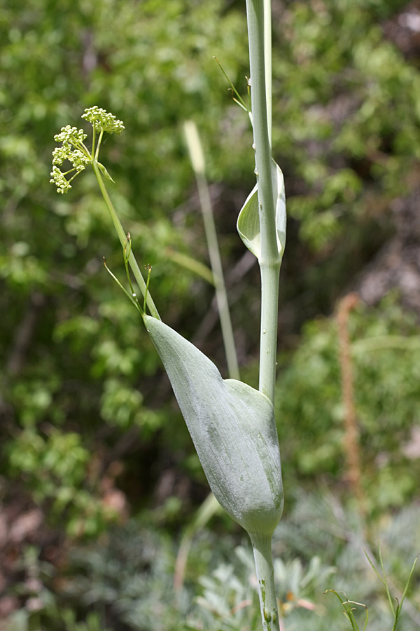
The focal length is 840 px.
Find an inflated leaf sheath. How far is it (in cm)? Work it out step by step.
Position in the image: (225, 431)
Edges: (148, 315), (276, 524)
Apparent size = sqrt((276 - 148)^2 + (524 - 315)^2) = 245 px
Real size ≈ 9.1 cm
Depth = focal length * real size / apparent size = 840 * 9.1 / 245 = 31.2 cm
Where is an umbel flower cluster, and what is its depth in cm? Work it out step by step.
Position in the image: (79, 146)
Edges: (52, 183), (107, 112)
Apparent size = sqrt((107 - 52)^2 + (183 - 112)^2) = 90 px
Real size ≈ 3.4 cm
Depth = focal length * real size / apparent size = 840 * 3.4 / 90 = 31.7 cm
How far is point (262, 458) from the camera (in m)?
0.311
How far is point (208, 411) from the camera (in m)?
0.311
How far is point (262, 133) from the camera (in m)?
0.315
